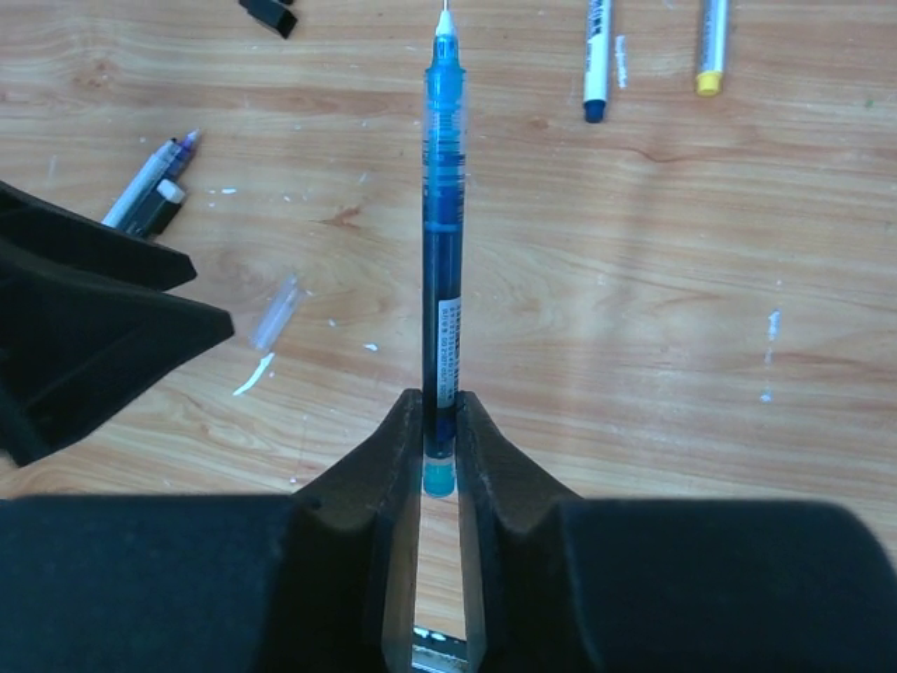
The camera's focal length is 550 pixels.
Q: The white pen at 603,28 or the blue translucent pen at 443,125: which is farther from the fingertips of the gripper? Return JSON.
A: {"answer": "white pen"}
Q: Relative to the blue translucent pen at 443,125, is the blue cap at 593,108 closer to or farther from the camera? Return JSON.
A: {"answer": "farther"}
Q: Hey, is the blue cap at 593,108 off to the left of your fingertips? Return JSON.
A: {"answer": false}
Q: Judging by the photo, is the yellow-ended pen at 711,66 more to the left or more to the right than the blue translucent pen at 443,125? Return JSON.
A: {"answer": "right"}
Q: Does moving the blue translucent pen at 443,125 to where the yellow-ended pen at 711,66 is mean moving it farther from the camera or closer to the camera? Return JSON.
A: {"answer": "farther"}
